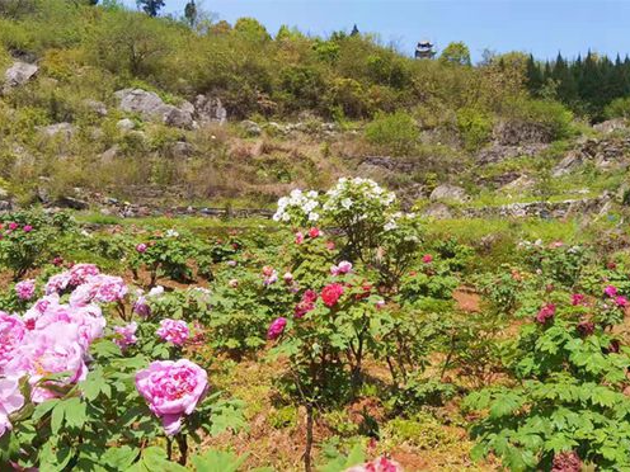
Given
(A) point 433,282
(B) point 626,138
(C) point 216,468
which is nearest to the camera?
(C) point 216,468

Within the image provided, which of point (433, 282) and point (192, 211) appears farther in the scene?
point (192, 211)

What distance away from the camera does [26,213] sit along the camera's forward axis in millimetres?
7818

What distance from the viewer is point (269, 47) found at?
30.7 metres

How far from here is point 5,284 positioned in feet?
23.0

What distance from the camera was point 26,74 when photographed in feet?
74.5

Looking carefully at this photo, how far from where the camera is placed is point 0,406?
108 centimetres

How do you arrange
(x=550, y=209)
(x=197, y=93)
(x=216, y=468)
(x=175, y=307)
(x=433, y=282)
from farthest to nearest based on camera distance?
(x=197, y=93) > (x=550, y=209) > (x=433, y=282) > (x=175, y=307) > (x=216, y=468)

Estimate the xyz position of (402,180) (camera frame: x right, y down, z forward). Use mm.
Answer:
(3519, -2232, 20489)

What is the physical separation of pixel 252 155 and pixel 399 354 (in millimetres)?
18040

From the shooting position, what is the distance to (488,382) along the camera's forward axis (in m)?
3.99

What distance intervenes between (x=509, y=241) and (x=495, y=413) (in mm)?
8704

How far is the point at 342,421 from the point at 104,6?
37.6m

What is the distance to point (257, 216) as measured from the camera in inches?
644

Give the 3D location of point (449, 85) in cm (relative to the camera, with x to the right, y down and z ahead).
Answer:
(798, -896, 3011)

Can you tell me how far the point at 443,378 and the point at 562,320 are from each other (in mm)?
1974

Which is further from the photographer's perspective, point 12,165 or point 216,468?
point 12,165

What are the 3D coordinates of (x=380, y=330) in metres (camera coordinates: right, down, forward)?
(0.39, 0.57, 3.04)

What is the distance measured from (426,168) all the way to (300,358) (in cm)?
1903

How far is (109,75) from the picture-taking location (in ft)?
80.6

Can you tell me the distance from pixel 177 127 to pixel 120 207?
26.9 feet

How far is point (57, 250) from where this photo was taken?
24.4 feet

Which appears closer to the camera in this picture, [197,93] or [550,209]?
[550,209]
